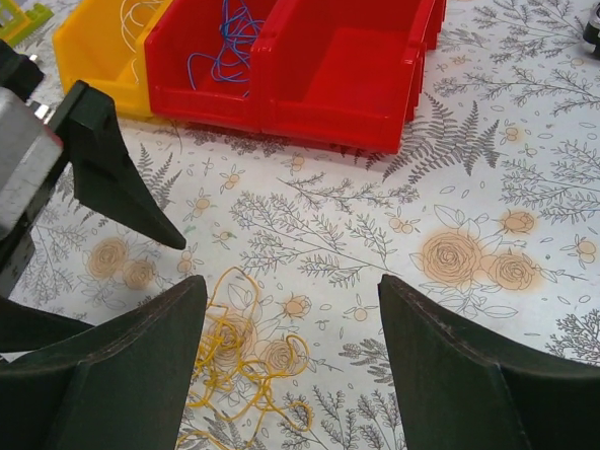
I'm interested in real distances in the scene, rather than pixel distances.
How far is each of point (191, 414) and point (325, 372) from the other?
10.0cm

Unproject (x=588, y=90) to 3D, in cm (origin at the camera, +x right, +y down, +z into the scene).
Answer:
(23.6, -11.0, 32.8)

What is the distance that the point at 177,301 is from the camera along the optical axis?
0.376 ft

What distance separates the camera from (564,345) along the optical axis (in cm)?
24.6

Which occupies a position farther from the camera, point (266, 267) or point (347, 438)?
point (266, 267)

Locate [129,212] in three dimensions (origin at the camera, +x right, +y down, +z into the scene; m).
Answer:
(-0.106, -0.008, 0.246)

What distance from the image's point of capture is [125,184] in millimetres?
223

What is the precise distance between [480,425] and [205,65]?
43.5 centimetres

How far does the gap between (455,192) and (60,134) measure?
26.6cm

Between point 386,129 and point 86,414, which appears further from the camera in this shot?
point 386,129

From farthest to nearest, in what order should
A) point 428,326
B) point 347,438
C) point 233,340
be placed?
point 233,340 > point 347,438 > point 428,326

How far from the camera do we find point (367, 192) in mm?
328

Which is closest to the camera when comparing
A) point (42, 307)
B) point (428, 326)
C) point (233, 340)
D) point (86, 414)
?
point (86, 414)

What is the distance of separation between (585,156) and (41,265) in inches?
18.59

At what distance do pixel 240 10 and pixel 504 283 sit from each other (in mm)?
388

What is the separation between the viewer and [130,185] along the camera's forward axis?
226 millimetres

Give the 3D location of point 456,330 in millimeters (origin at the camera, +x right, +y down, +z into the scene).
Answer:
(36, 24, 91)

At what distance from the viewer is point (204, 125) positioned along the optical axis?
40.6 centimetres

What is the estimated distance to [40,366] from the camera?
0.211 feet

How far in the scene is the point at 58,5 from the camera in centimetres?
59.7

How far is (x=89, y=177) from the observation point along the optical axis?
22.2 cm

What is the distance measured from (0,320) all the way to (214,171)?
0.240 metres

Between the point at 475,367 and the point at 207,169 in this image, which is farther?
the point at 207,169
